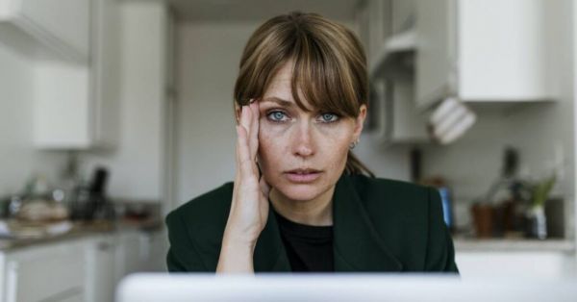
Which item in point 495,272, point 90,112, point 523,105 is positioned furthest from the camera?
point 90,112

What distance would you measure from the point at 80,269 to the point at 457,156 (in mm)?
2352

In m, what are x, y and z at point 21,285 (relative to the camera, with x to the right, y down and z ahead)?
(-0.92, 0.46, 2.60)

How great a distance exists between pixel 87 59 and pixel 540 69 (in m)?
2.53

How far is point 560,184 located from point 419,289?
2.47 metres

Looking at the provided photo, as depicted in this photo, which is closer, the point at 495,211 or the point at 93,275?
the point at 495,211

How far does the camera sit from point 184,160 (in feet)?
20.2

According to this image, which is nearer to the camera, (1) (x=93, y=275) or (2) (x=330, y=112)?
(2) (x=330, y=112)

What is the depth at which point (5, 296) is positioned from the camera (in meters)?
2.46

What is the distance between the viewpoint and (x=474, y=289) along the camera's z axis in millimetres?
495

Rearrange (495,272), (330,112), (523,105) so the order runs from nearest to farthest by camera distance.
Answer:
1. (330,112)
2. (495,272)
3. (523,105)

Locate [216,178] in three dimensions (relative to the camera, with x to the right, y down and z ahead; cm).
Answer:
(-59, 22, 616)

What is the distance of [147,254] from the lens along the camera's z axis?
5.05 m

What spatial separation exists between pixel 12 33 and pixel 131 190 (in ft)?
7.33

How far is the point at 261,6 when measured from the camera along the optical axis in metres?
5.59

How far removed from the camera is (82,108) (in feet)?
14.4

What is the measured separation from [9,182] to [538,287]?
373 cm

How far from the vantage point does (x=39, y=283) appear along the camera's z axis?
110 inches

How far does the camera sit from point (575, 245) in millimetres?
2523

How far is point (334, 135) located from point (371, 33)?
4.05m

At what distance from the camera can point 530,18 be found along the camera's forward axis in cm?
288

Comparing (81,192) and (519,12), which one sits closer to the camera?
(519,12)

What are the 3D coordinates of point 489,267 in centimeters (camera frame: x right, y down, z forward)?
(68, 40, 255)
